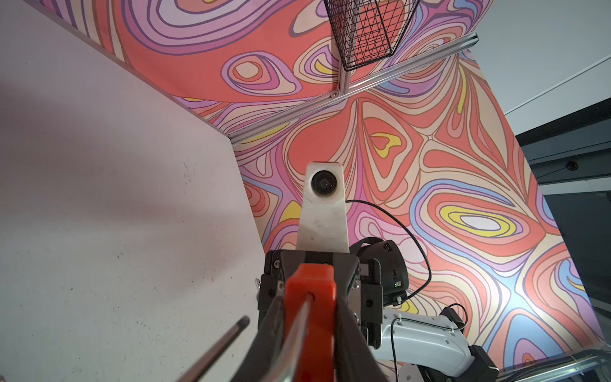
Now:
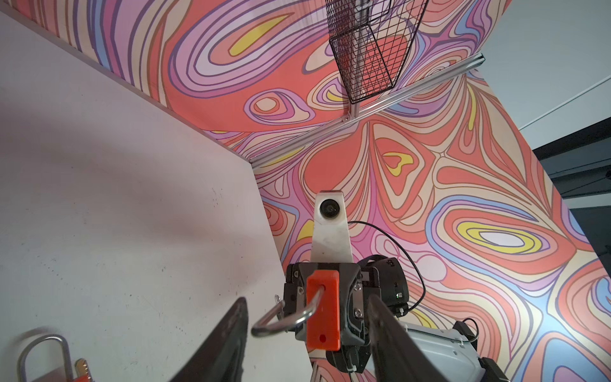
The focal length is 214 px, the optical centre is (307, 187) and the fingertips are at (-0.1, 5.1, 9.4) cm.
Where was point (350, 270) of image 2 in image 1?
[347, 263]
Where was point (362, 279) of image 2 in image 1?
[360, 274]
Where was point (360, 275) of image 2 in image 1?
[358, 270]
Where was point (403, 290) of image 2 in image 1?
[402, 278]
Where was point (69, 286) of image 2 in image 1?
out of view
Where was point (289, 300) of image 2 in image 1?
[267, 296]
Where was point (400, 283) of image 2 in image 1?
[399, 271]
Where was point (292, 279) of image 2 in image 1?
[271, 270]
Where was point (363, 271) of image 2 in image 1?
[362, 263]
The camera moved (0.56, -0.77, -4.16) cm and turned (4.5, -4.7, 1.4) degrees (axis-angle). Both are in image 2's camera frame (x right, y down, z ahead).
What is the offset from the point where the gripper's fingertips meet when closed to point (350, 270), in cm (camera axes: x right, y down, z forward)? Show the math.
Same point in image 1: (347, 263)
Lens distortion: small
With the camera's turn undone = (347, 263) rotated by (-4.5, 4.7, -1.4) degrees = (369, 283)
Parallax in x = 369 - 350 = 19 px
Pixels from centre = 369 - 307 = 62 px
Depth = (focal length · move right - pixels from centre · move ahead) / parallax = (214 · 0.56 - 62 · (-4.16)) / 19 = (119.84 - (-257.92)) / 19 = 377.76 / 19 = 19.9 cm
Right of the camera ≈ 4.0 cm
Down from the camera ≈ 7.2 cm
Offset = (right, down, depth) - fingertips = (4.0, 7.2, 19.9) - (-0.1, 5.1, 9.4) = (4.1, 2.1, 10.5) cm
Between the fingers? no
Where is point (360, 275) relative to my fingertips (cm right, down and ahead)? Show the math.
Same point in image 1: (358, 270)
Lens distortion: small
With the camera's turn undone = (358, 270) rotated by (-4.5, 4.7, -1.4) degrees = (381, 291)
Parallax in x = 381 - 360 = 21 px
Pixels from centre = 381 - 307 = 74 px
Depth = (focal length · move right - pixels from centre · move ahead) / parallax = (214 · 0.56 - 74 · (-4.16)) / 21 = (119.84 - (-307.84)) / 21 = 427.68 / 21 = 20.4 cm
Right of the camera ≈ 5.0 cm
Down from the camera ≈ 7.9 cm
Offset = (right, down, depth) - fingertips = (5.0, 7.9, 20.4) - (-0.1, 5.1, 9.4) = (5.1, 2.8, 11.0) cm
Between the fingers? no
